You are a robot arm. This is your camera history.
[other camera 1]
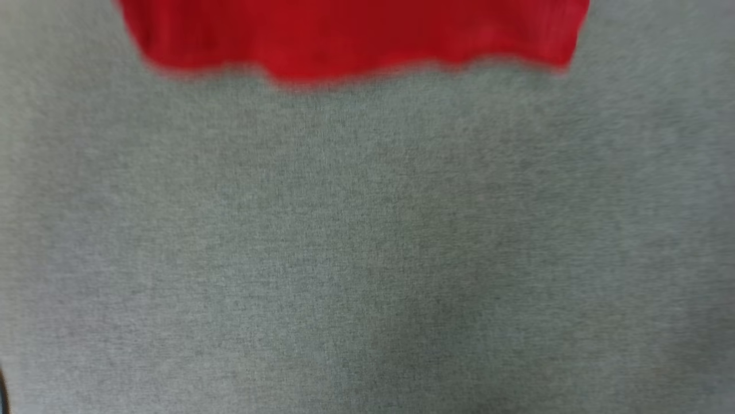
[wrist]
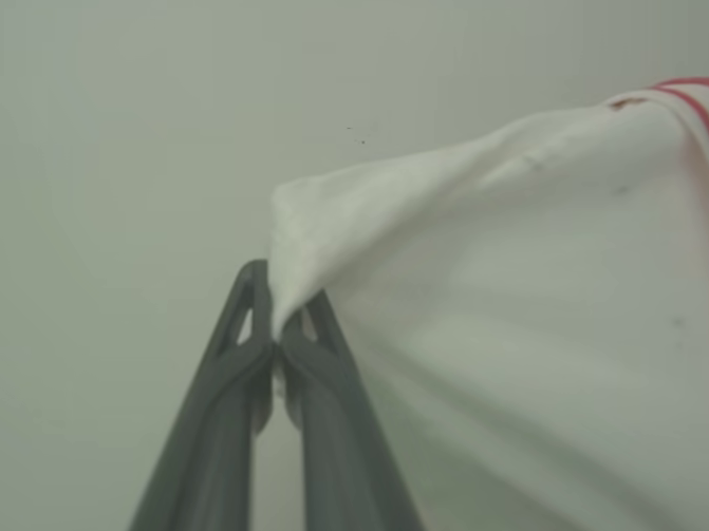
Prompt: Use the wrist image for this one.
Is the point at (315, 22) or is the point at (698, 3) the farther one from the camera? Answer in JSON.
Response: {"result": "point at (698, 3)"}

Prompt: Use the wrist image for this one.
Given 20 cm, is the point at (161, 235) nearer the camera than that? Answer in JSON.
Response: {"result": false}

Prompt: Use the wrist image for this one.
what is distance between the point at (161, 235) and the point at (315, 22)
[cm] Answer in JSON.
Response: {"result_cm": 21.1}

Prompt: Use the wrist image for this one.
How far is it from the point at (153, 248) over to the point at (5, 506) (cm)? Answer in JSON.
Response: {"result_cm": 21.6}

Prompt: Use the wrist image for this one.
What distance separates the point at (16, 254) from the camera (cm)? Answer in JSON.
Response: {"result_cm": 36.1}

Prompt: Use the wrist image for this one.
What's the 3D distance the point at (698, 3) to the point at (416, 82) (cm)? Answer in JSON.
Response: {"result_cm": 27.7}

